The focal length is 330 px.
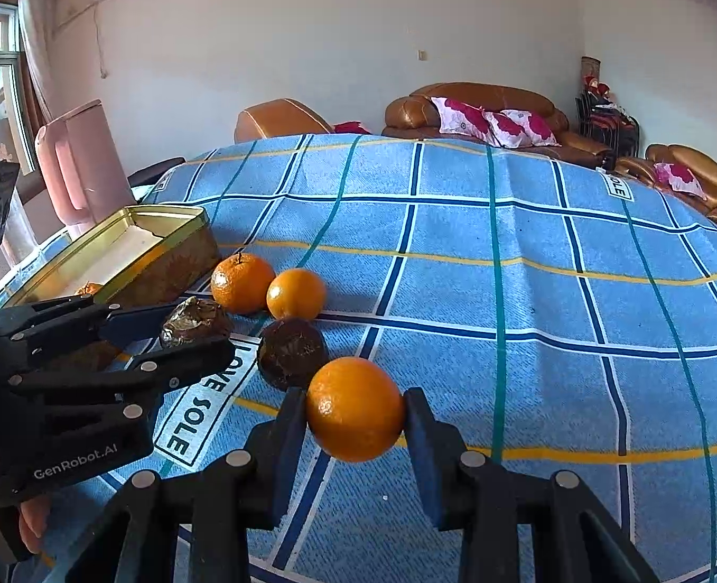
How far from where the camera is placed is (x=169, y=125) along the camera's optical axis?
1.898 m

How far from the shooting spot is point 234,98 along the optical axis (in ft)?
6.506

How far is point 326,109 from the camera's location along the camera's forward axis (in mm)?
2277

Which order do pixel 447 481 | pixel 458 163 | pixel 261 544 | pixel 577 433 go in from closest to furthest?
pixel 447 481 < pixel 261 544 < pixel 577 433 < pixel 458 163

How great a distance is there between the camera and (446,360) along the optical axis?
6.86 inches

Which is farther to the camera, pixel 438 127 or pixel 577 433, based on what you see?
pixel 438 127

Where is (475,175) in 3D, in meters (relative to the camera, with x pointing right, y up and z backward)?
(0.117, 0.117, -0.298)

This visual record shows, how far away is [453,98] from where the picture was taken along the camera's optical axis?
2245 mm

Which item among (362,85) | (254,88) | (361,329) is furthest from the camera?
(362,85)

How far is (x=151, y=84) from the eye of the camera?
5.404 feet

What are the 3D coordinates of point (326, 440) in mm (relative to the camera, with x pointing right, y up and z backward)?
(-11, -50, -100)

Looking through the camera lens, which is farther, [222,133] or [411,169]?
[222,133]

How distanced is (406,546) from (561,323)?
166 millimetres

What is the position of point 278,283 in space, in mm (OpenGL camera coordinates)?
(-50, 5, -198)

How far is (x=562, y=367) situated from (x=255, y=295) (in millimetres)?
199

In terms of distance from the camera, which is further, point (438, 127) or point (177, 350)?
point (438, 127)

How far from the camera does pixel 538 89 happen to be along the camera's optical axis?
8.528 ft

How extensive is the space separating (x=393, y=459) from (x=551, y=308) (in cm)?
14.8

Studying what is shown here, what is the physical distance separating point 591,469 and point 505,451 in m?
0.049

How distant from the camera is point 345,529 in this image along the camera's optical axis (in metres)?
0.107

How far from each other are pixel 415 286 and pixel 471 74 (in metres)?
3.115

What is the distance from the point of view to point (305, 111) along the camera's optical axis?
1231mm

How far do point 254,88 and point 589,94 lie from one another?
11.143 ft
